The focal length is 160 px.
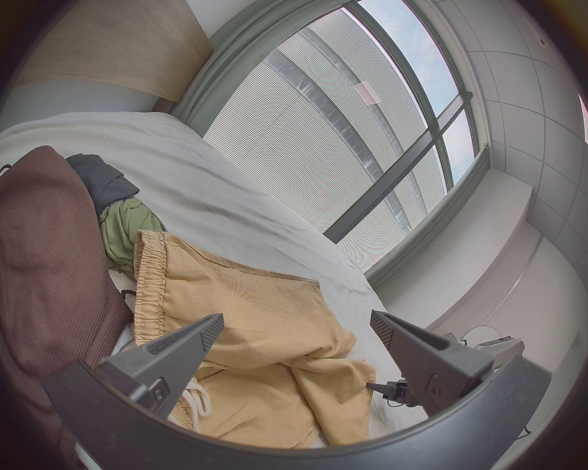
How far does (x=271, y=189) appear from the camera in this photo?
3.988ft

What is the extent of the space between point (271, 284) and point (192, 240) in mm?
191

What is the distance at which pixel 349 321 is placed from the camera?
493 mm

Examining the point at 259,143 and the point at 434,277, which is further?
the point at 434,277

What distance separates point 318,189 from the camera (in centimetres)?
131.0

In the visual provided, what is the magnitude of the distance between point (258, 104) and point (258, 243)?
1.008 meters

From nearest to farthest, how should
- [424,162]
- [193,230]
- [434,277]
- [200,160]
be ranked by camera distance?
[193,230] → [200,160] → [424,162] → [434,277]

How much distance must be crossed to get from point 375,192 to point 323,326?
136.5 centimetres

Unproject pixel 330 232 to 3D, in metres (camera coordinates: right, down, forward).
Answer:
(0.363, -0.029, 1.531)

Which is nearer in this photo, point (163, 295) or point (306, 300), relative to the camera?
point (163, 295)

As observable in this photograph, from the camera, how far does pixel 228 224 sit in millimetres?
399

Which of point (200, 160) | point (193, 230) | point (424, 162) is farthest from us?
point (424, 162)

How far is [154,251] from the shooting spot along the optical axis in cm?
13.9

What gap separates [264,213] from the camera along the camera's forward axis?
652 mm

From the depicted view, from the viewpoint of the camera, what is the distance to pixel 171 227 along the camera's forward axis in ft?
0.813

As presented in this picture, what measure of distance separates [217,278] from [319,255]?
0.636 meters

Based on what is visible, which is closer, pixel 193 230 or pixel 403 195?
pixel 193 230

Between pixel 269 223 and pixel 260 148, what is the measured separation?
0.719 metres

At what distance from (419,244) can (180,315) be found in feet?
7.305

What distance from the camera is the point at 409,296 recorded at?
5.202 ft

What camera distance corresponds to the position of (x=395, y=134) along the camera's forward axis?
3.764 feet

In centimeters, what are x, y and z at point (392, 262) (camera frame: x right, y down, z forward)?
(116.2, 32.6, 167.2)

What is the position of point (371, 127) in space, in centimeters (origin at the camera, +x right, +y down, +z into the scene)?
(64.8, -89.9, 108.8)
